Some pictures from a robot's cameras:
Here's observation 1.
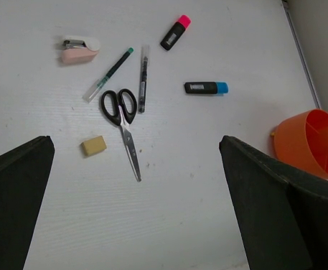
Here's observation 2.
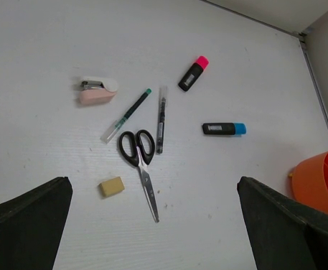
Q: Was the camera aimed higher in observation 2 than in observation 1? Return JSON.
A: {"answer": "yes"}
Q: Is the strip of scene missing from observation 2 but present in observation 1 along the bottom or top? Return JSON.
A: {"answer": "bottom"}
